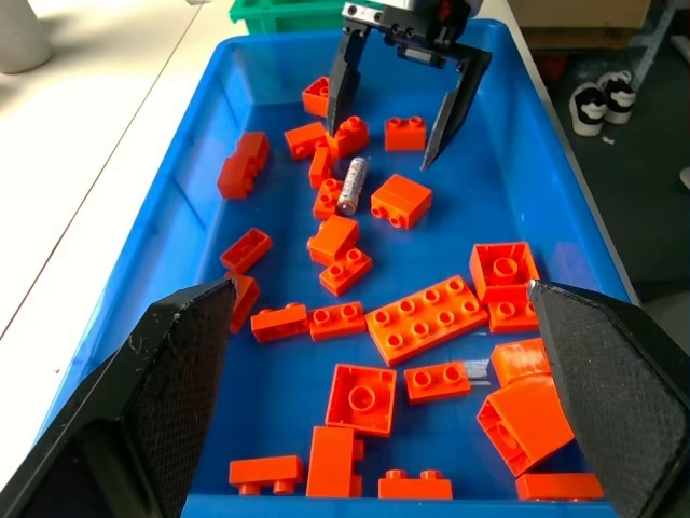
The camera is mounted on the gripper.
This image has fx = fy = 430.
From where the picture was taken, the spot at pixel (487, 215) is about 27 centimeters away.
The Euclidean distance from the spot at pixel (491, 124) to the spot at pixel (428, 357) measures 19 centimeters.
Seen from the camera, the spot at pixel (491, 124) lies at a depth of 31 centimeters.
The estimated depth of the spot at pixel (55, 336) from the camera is 25 centimeters.
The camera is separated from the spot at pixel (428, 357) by 22 centimeters.
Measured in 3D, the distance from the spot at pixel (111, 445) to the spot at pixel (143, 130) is 35 centimeters.
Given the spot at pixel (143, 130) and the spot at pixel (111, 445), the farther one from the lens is the spot at pixel (143, 130).
